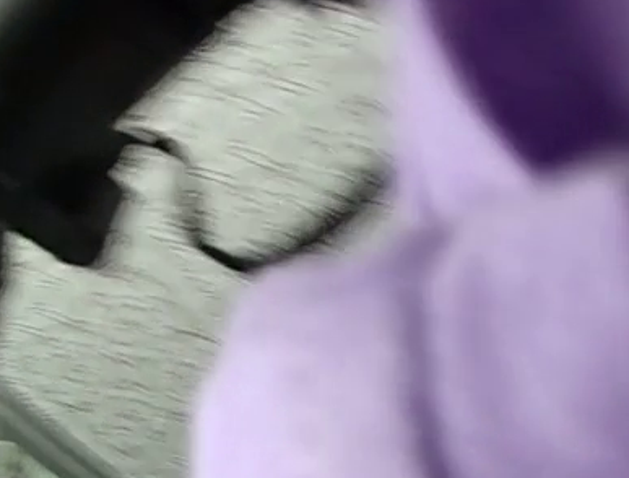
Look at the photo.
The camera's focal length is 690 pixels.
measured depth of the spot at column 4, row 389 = 60.7 centimeters.
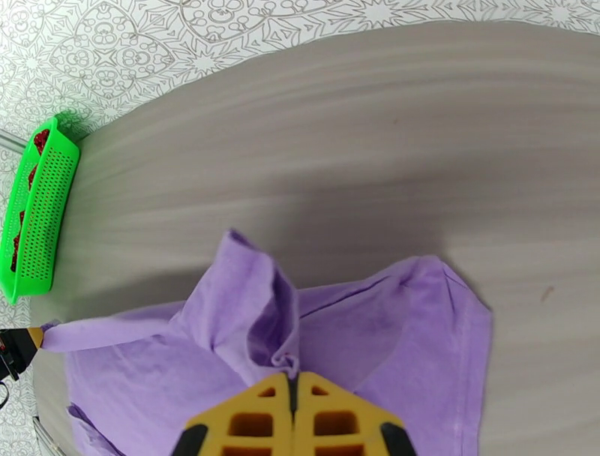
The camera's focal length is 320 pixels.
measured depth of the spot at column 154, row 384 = 29.6 centimeters.
